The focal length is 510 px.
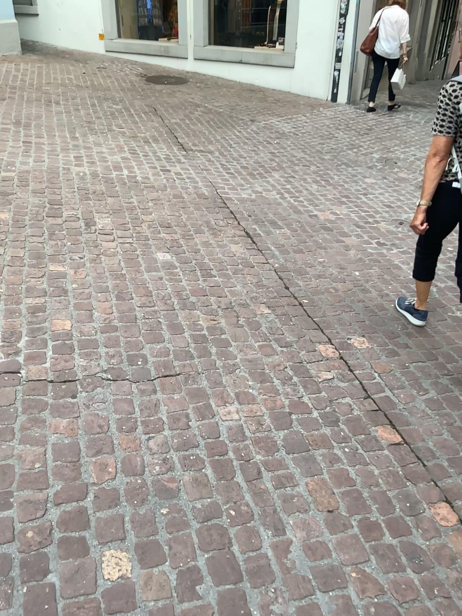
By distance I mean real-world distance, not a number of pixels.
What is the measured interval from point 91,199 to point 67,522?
265 cm

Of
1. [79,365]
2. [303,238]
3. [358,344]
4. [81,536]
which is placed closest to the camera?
[81,536]

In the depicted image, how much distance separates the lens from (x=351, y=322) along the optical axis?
2.81 metres

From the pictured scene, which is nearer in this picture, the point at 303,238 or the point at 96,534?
the point at 96,534

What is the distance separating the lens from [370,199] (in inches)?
181

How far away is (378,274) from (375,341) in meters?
0.83

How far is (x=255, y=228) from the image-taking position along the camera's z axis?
376 centimetres

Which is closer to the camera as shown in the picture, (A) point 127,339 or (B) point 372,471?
(B) point 372,471

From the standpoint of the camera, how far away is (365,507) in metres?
1.77

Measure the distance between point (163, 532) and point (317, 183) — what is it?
12.7ft

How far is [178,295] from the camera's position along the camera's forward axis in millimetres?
2781

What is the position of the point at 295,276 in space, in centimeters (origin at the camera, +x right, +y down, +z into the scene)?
(41, -15, 319)

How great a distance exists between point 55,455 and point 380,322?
6.02 feet

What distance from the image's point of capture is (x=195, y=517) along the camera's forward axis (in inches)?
64.5

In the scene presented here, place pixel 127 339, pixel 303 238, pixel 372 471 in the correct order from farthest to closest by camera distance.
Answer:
pixel 303 238 > pixel 127 339 > pixel 372 471

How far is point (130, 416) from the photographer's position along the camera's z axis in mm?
1974

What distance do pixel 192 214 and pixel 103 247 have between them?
2.95 feet

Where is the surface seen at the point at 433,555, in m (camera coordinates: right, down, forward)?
(0.65, 0.82, 1.65)

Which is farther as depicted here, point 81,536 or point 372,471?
point 372,471

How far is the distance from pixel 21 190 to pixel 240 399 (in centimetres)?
254

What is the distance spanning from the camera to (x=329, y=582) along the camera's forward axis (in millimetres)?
1521

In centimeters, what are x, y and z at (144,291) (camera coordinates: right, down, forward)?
(-46, -5, 276)

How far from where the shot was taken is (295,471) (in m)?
1.86
